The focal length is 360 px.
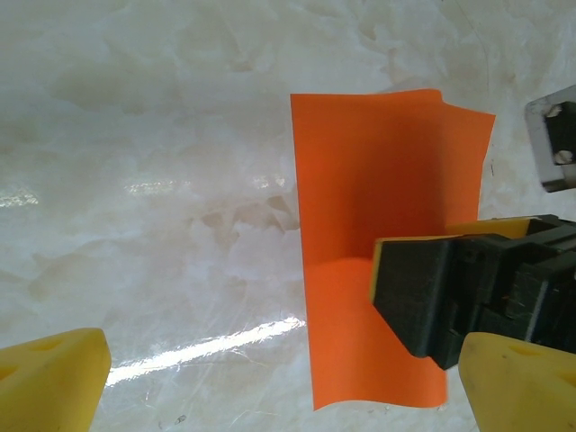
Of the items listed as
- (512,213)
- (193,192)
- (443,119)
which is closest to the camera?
(193,192)

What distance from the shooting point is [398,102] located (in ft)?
0.734

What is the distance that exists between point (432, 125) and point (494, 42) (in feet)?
0.308

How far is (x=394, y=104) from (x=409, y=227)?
8.2 centimetres

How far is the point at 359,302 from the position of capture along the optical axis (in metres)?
0.227

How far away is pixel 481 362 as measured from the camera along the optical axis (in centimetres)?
8.4

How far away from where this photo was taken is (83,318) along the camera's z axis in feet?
0.495

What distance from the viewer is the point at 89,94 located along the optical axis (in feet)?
0.465

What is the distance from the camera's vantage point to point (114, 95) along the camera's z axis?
0.479 ft

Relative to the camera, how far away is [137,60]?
0.149 meters

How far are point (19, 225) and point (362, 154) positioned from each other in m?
0.175

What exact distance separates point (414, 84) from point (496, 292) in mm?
155

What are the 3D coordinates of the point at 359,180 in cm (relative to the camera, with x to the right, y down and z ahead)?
(4.7, -2.3, 21.6)

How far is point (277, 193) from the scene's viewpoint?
0.189 metres

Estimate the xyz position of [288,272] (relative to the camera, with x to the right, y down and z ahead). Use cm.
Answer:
(0.3, 3.0, 19.9)

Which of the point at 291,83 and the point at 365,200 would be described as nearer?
the point at 291,83
